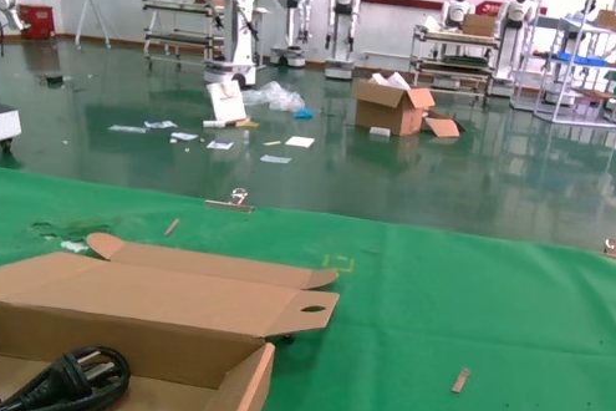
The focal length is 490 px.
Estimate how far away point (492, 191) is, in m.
3.273
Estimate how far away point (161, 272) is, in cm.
54.6
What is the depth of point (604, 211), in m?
3.175
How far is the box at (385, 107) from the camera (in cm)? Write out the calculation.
Physical size: about 57.1 cm
Opposite edges: (357, 104), (423, 113)
Apparent size = sqrt((423 - 357)^2 + (113 - 104)^2) = 67 px
Distance from the camera = focal length * physical size / apparent size = 490 * 57.1 / 67 = 417.6 cm
